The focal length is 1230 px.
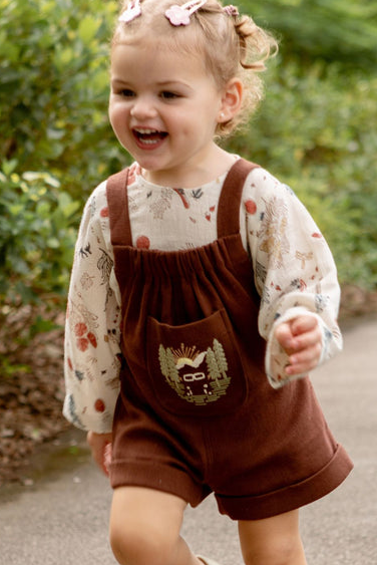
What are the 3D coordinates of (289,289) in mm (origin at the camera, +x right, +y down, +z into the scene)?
(203, 15, 2497)

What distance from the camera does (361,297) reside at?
33.7ft

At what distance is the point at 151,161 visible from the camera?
2.55 m

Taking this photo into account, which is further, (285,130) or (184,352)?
(285,130)

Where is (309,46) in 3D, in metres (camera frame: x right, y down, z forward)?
(1.24, -2.40, 12.92)

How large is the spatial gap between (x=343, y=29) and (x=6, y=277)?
829cm

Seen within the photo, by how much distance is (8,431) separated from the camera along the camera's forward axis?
5454 mm

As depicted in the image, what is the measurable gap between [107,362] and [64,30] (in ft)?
9.30

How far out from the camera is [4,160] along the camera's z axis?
5.19 metres

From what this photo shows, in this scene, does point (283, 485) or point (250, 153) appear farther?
point (250, 153)

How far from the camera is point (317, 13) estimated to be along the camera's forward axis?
12.5 metres

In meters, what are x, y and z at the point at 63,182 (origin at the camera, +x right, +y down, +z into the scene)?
(-0.56, -0.45, 5.60)

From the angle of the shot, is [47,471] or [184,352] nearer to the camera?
[184,352]

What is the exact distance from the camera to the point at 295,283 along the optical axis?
8.20 ft

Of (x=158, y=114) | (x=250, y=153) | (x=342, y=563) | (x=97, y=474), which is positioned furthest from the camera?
(x=250, y=153)

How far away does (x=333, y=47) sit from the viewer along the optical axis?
13.2 metres

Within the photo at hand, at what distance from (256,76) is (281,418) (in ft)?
2.53

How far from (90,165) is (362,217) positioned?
4979 millimetres

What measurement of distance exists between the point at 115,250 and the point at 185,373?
302 mm

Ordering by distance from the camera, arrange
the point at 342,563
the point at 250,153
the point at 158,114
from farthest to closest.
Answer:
the point at 250,153 → the point at 342,563 → the point at 158,114

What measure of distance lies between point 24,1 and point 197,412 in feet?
9.91

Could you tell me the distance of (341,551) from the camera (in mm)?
4068

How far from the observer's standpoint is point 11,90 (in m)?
5.24
